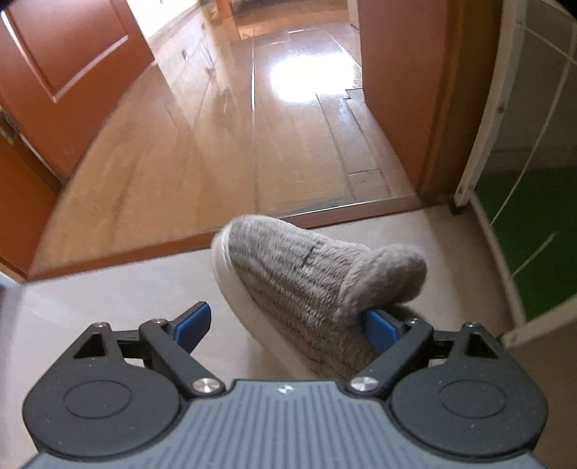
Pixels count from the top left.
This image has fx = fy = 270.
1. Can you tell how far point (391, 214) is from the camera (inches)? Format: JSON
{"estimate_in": 12}
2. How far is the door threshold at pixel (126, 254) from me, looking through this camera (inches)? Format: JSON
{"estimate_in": 13}
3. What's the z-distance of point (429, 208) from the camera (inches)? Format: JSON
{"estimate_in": 12}
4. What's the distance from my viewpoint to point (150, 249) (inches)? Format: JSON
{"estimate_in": 13}
